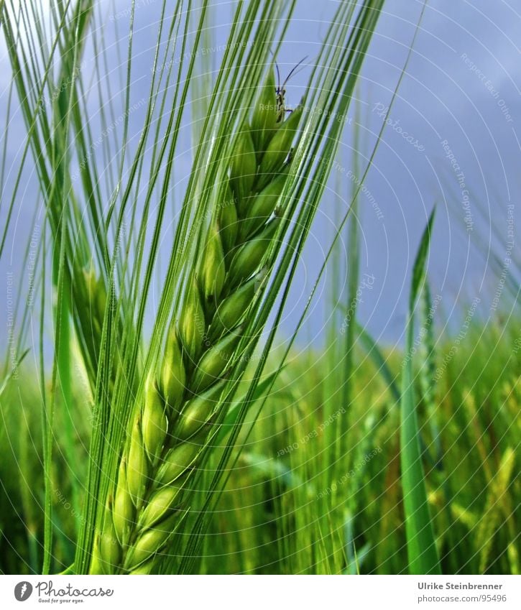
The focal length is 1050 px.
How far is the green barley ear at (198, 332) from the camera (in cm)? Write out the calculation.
Edges: (298, 107), (121, 572)
Real span ≈ 7.2 cm
Span in pixels = √((298 − 121)² + (572 − 107)²) = 498 px
Depth = focal length × real span / span in pixels = 1050 × 7.2 / 498 = 15.2 cm
